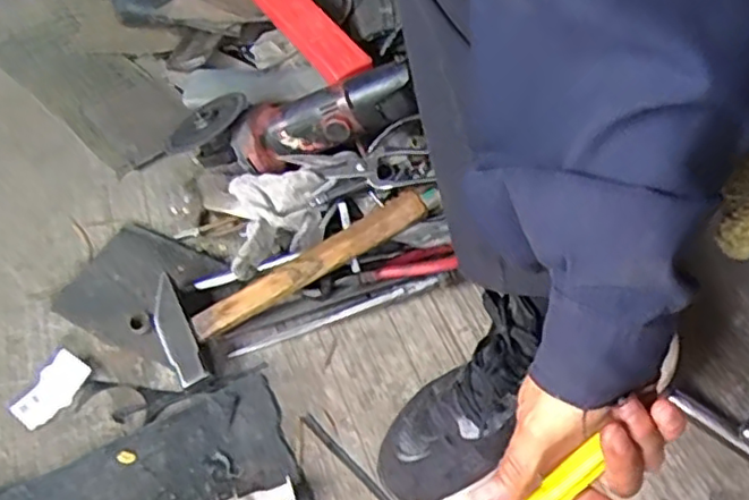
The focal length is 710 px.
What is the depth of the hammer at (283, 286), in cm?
66.6
